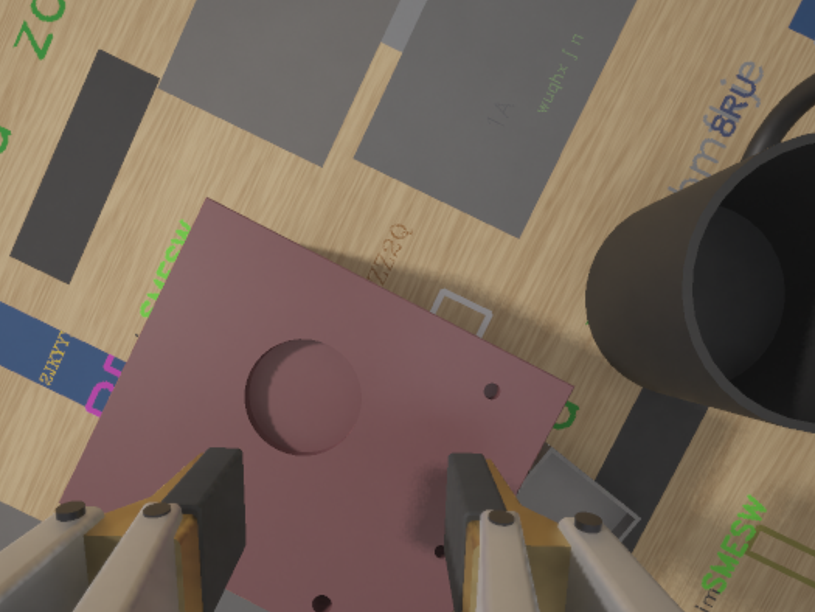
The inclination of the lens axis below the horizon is 88°.
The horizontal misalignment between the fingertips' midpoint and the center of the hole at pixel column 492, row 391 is 47 mm.
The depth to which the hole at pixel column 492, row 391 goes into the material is 5 mm.
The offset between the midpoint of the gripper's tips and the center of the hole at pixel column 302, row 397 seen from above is 26 mm.
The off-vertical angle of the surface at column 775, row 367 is 0°.
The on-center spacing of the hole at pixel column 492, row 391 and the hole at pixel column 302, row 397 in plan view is 60 mm.
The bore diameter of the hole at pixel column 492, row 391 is 5 mm.
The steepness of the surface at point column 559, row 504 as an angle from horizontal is 0°.
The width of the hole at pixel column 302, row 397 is 37 mm.
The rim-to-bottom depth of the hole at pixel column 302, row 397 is 5 mm.
